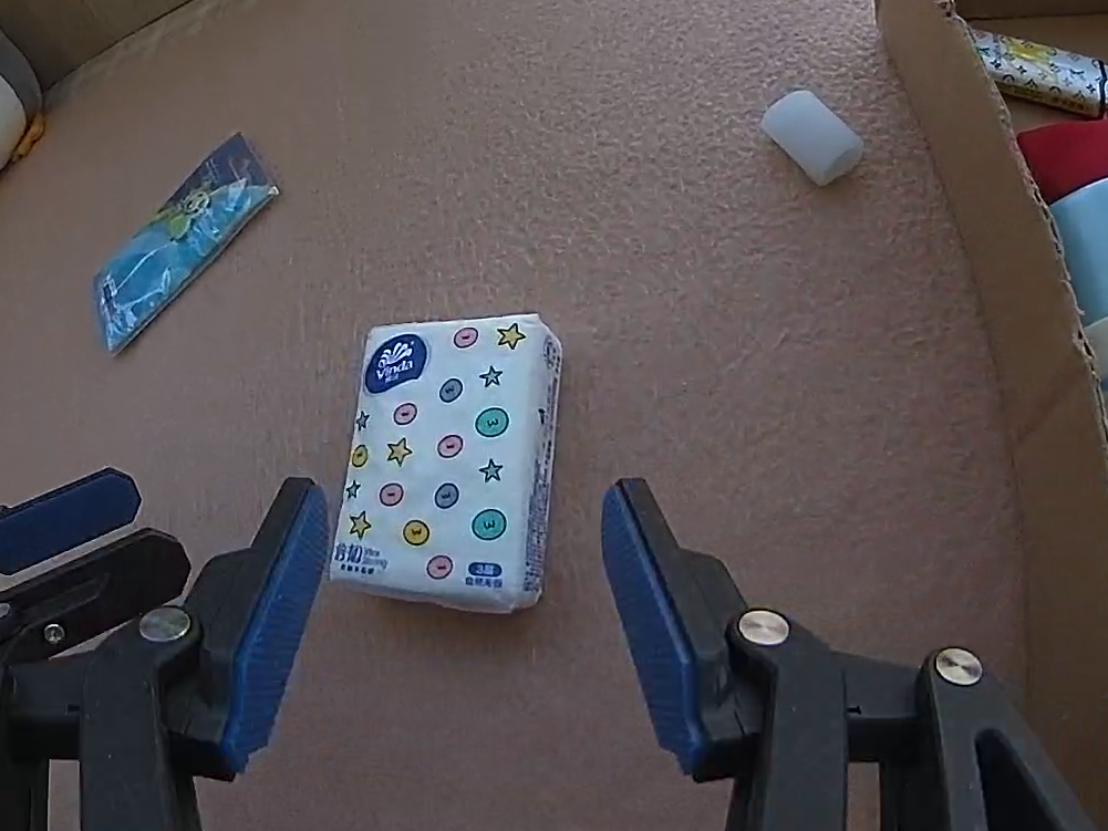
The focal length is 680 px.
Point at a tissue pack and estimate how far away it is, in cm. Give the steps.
Position in the image: (454, 465)
Opposite edges: (432, 604), (466, 319)
Size in the image = √((466 − 432)² + (604 − 319)²) = 287 px
Real size ≈ 7.5 cm
Distance = focal length × real size / size in the image = 680 × 7.5 / 287 = 17.8 cm
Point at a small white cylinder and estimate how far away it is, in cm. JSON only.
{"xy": [810, 135], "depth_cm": 18.2}
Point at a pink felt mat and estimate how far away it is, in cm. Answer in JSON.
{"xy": [570, 17], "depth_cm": 25.7}
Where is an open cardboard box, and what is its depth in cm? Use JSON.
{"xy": [1002, 260], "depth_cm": 12.4}
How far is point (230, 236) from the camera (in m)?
0.282
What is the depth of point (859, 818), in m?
0.112
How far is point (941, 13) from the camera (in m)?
0.123
